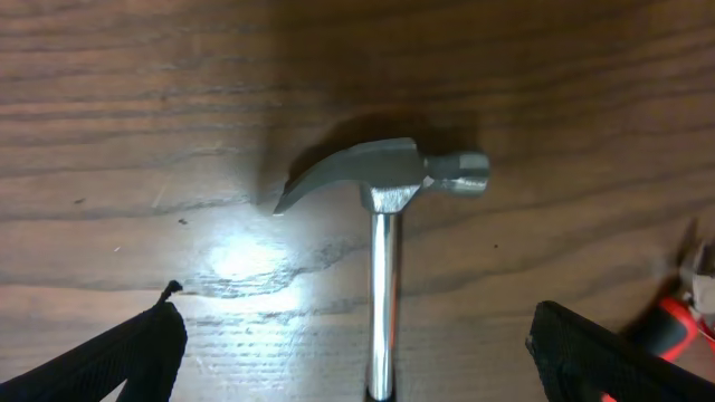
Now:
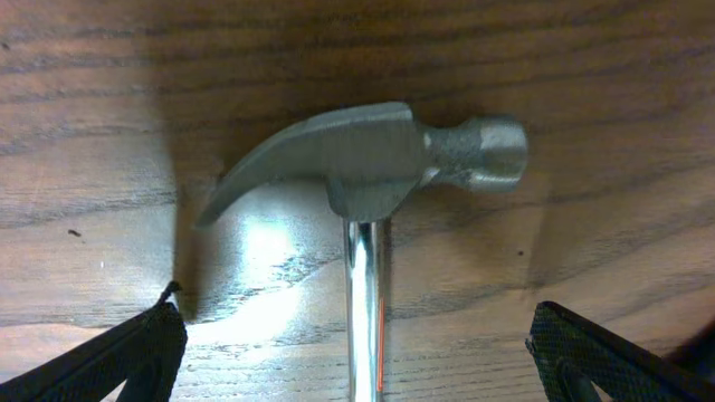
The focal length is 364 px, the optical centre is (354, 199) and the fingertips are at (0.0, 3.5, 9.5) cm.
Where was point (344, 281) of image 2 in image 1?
[368, 264]
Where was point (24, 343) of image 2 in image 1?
[132, 304]
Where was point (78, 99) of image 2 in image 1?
[200, 132]
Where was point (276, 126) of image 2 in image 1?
[328, 151]
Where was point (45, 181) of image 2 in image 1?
[169, 185]
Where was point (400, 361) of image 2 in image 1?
[407, 332]
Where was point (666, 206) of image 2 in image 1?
[598, 214]
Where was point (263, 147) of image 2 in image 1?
[319, 165]
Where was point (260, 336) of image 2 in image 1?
[303, 306]
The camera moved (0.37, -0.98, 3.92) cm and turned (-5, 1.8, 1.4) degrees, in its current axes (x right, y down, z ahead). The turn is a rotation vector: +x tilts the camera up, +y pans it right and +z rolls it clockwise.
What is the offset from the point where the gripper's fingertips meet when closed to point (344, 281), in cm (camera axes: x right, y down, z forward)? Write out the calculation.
In image 1: (368, 264)
Lens distortion: small
With the camera's turn undone = (368, 264) rotated by (5, -1.8, -1.4) degrees = (358, 231)
Parallax in y = 231 − 281 = -50 px
Pixels from centre = 231 − 199 = 32 px
Depth = (focal length × move down − pixels from centre × move ahead) / parallax = (364 × (-0.98) − 32 × 3.92) / (-50) = (-356.72 − 125.44) / (-50) = -482.16 / (-50) = 9.6 cm
Right of the camera = (x − centre x) × depth / focal length = (344 − 354) × 9.6 / 364 = -0.3 cm
Down from the camera = (y − centre y) × depth / focal length = (281 − 199) × 9.6 / 364 = 2.2 cm
Offset = (right, down, depth) − fingertips = (-0.3, 2.2, 9.6) − (0.0, 3.5, 9.5) = (-0.3, -1.3, 0.1) cm
Between the fingers? maybe
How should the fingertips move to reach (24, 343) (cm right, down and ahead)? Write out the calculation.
In image 1: (132, 304)
Lens distortion: small
With the camera's turn undone = (132, 304) rotated by (5, -1.8, -1.4) degrees = (123, 278)
Parallax in x = 123 − 24 = 99 px
Pixels from centre = 123 − 354 = -231 px
Depth = (focal length × move right − pixels from centre × move ahead) / parallax = (364 × 0.37 − (-231) × 3.92) / 99 = (134.68 − (-905.52)) / 99 = 1040.2 / 99 = 10.5 cm
Right of the camera = (x − centre x) × depth / focal length = (24 − 354) × 10.5 / 364 = -9.5 cm
Down from the camera = (y − centre y) × depth / focal length = (343 − 199) × 10.5 / 364 = 4.2 cm
Offset = (right, down, depth) − fingertips = (-9.5, 4.2, 10.5) − (0.0, 3.5, 9.5) = (-9.5, 0.7, 1.0) cm
Between the fingers? no
